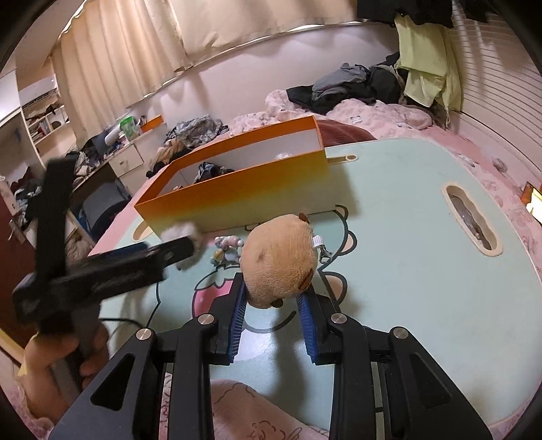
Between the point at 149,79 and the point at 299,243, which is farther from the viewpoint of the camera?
the point at 149,79

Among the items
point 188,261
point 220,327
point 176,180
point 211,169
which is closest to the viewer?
point 220,327

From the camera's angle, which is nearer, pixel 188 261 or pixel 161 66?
pixel 188 261

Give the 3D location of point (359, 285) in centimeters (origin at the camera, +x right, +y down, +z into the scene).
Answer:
(6.5, 4.2, 13.6)

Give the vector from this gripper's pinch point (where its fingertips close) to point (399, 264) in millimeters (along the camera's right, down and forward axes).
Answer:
(98, -8, 6)

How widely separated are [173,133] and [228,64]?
0.65m

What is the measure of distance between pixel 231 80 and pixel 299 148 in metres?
1.27

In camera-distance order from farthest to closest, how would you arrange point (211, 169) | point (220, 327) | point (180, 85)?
point (180, 85) → point (211, 169) → point (220, 327)

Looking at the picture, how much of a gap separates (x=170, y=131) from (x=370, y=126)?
1.41 m

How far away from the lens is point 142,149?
1209 mm

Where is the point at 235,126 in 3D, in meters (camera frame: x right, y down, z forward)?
(-0.191, -0.573, 1.074)

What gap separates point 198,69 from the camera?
3.581ft

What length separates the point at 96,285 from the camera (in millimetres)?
85

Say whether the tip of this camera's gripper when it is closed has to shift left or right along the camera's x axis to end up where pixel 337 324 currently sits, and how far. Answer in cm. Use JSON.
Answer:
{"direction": "right", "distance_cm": 2.6}

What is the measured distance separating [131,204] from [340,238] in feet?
3.86

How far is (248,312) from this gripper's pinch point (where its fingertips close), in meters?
0.04

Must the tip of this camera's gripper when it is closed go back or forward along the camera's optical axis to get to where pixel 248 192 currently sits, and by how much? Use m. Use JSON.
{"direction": "forward", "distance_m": 0.065}

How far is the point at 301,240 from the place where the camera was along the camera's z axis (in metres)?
0.10

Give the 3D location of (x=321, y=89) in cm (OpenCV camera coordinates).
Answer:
(25.3, -67.4, 83.8)

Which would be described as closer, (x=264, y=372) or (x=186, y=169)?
(x=264, y=372)

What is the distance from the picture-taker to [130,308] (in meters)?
0.19

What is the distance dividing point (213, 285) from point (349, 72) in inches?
45.91

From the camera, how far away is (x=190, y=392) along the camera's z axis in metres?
0.04

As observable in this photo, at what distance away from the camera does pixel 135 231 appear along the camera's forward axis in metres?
0.33

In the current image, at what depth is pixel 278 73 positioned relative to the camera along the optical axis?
1.07 m

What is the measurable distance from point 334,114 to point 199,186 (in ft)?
2.68

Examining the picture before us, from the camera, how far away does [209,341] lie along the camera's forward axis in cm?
6.9
